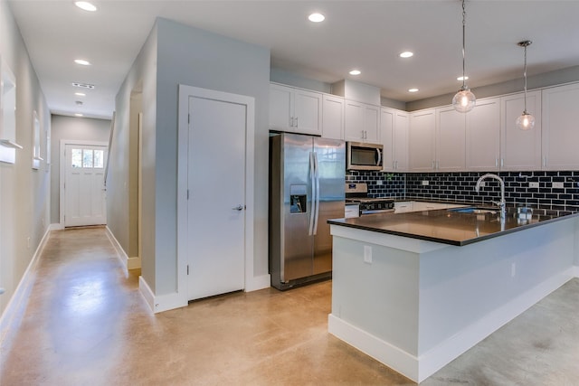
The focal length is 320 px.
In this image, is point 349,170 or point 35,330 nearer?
point 35,330

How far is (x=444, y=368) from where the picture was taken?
2.08m

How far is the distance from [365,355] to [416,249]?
0.88 m

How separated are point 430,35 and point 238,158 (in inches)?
91.4

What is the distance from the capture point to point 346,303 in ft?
8.01

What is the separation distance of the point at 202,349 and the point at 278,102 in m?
2.87

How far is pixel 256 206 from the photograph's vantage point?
3607 mm

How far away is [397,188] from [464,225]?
3.74 m

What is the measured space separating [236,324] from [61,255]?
13.0ft

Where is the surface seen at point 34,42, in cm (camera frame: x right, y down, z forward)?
(-279, -165, 352)

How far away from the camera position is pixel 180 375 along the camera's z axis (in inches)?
79.4

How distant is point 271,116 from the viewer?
3.99 metres

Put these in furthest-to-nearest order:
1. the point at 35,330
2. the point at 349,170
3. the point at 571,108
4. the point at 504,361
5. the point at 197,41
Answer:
the point at 349,170 → the point at 571,108 → the point at 197,41 → the point at 35,330 → the point at 504,361

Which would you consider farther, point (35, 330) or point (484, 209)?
point (484, 209)

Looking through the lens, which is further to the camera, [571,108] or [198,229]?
[571,108]

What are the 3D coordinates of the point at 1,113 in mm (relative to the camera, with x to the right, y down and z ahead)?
(-2048, -566, 2285)

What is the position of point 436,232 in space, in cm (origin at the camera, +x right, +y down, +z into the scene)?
(92, 25, 200)

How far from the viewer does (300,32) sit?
10.6ft

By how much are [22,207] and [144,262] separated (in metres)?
1.40

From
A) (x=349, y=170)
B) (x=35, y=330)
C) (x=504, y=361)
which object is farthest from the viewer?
(x=349, y=170)

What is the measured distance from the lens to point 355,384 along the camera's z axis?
1917mm

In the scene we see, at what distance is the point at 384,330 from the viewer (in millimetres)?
2160

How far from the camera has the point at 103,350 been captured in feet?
7.56
